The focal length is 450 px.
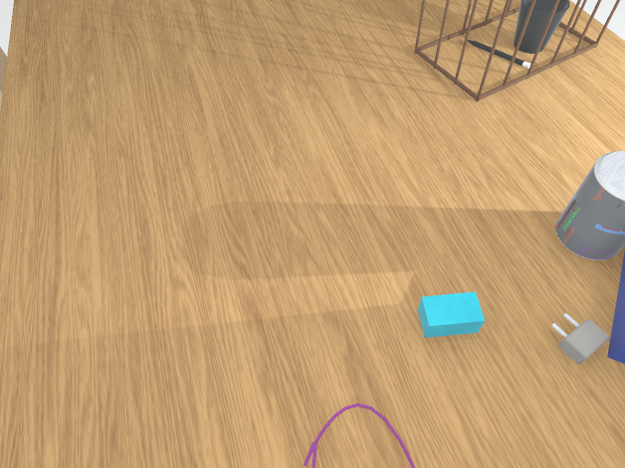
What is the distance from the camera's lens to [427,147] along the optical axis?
0.647m

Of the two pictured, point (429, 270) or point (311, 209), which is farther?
point (311, 209)

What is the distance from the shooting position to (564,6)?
2.370 ft

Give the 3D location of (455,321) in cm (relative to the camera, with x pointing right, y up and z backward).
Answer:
(14.5, -8.9, -45.9)

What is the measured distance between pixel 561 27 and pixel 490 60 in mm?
277

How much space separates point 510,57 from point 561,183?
0.899 ft

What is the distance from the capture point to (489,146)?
0.643m

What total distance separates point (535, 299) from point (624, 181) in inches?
5.90

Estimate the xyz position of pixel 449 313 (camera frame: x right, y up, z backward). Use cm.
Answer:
(14.1, -8.2, -46.5)

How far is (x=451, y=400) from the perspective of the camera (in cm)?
44.3

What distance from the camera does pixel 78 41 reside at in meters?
0.849

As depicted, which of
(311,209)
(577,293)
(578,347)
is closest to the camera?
(578,347)

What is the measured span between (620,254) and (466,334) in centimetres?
22.0

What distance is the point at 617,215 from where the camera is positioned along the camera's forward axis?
0.461 meters

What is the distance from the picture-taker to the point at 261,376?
0.466 m

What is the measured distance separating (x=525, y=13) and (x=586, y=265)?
0.436 meters

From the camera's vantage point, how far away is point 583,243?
1.679 feet

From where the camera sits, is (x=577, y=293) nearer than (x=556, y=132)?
Yes

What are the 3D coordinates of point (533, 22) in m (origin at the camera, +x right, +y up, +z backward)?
(0.353, 0.338, -0.719)

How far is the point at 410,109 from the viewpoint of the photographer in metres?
0.696

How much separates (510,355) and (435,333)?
0.078m

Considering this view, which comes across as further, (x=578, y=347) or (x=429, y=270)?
(x=429, y=270)

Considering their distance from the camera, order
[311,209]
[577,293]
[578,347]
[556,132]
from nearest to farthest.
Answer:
[578,347] < [577,293] < [311,209] < [556,132]
